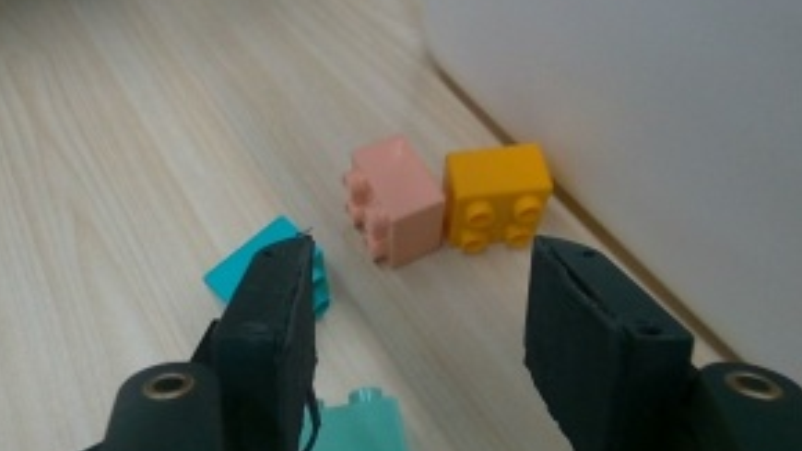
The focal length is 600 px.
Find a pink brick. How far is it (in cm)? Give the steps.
Pixel: (394, 189)
Edges: (368, 147), (422, 256)
Apparent size = sqrt((422 - 368)^2 + (256 - 147)^2) = 122 px
Actual size ≈ 4.2 cm
Depth = focal length * actual size / apparent size = 600 * 4.2 / 122 = 20.7 cm
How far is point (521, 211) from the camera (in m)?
0.194
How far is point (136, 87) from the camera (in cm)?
26.3
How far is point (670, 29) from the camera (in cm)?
13.9
